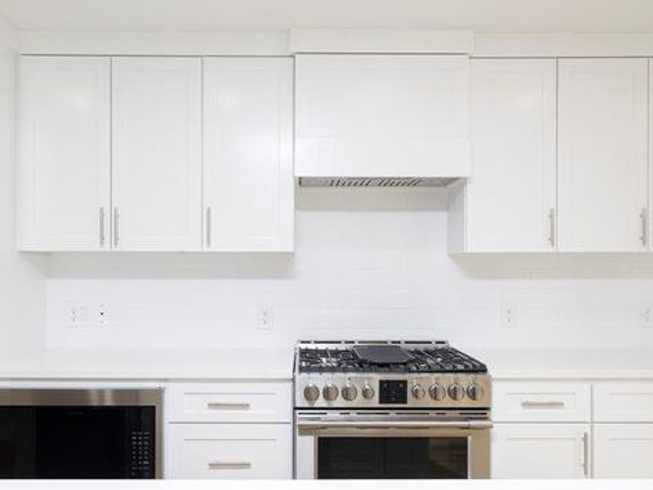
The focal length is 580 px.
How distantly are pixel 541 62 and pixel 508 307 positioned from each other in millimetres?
1192

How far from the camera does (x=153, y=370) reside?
7.55 feet

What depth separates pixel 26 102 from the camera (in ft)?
8.69

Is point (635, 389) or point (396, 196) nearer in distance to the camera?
point (635, 389)

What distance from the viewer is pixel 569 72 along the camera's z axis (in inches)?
110

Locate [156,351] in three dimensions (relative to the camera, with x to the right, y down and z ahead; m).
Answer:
(-0.84, 0.53, 2.80)

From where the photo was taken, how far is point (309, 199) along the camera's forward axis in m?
3.03

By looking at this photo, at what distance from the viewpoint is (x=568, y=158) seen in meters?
2.78

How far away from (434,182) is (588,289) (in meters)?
1.00

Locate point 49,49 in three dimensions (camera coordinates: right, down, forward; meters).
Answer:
(-1.27, -0.89, 2.66)

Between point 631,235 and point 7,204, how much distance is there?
2844 mm

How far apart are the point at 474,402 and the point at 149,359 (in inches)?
55.0

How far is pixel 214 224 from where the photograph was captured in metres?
2.69

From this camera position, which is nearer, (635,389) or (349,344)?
(635,389)

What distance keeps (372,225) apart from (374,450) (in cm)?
119

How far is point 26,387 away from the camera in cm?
225

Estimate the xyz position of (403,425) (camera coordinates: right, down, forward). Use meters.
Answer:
(0.30, 0.72, 2.27)

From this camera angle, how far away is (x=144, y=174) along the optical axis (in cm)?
268

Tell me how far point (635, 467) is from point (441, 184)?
58.8 inches

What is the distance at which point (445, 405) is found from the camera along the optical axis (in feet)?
7.50
